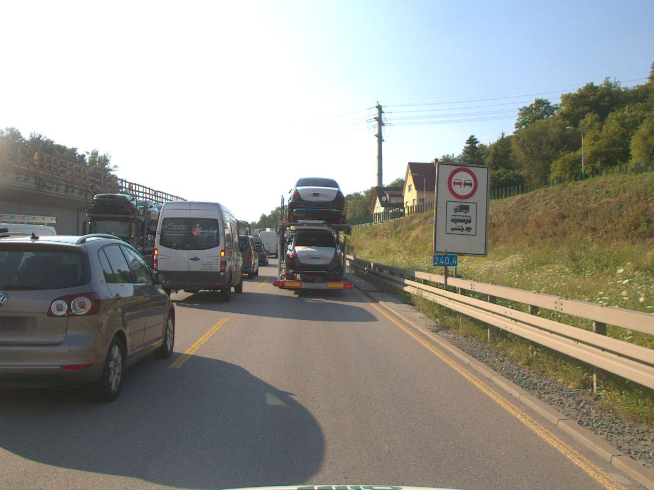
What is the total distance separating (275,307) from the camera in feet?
56.3

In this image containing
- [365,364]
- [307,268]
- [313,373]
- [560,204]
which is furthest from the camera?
[560,204]

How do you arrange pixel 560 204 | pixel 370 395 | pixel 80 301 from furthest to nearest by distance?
1. pixel 560 204
2. pixel 370 395
3. pixel 80 301

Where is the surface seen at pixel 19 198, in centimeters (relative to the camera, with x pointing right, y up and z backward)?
(-1744, 251, -3708)

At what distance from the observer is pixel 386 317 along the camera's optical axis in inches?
581

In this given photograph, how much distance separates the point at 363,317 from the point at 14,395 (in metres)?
10.3

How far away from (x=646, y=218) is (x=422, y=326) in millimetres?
24780

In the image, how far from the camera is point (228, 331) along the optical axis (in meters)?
11.8

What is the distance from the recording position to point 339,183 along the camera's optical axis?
809 inches

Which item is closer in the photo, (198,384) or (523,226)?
(198,384)

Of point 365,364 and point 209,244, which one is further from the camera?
point 209,244

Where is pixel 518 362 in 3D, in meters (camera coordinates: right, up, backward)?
(2.58, -1.51, -8.94)

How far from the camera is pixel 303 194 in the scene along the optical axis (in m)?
20.6

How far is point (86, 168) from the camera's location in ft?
152

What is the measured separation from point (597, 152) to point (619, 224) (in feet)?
124

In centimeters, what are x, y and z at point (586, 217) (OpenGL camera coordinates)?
(1566, 156, -4008)

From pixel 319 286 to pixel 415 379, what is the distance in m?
13.1

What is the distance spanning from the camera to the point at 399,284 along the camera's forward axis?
19.4m

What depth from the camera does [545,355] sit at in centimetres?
849

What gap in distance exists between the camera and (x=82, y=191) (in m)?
45.3

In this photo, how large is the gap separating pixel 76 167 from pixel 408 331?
123 feet

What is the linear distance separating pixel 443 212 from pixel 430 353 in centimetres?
590

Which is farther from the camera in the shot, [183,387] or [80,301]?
[183,387]
